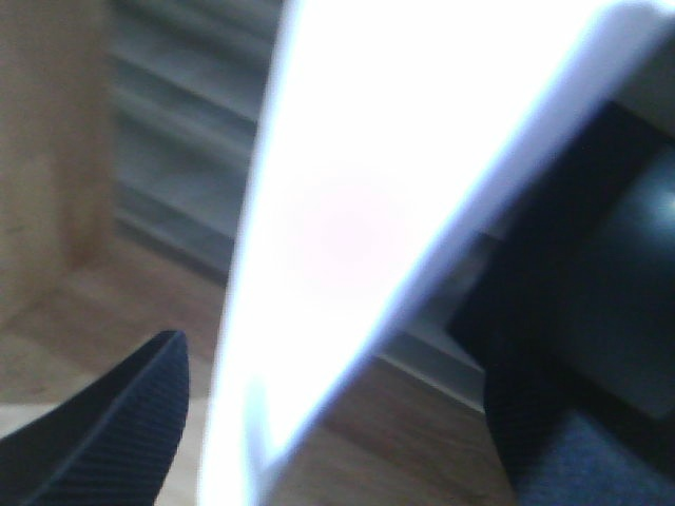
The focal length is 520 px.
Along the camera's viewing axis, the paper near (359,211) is 4 inches out.
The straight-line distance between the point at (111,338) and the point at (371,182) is 23 inches.
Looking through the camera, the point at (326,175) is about 4 inches away.
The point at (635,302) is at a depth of 15 inches.
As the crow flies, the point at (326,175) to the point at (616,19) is 2 inches.
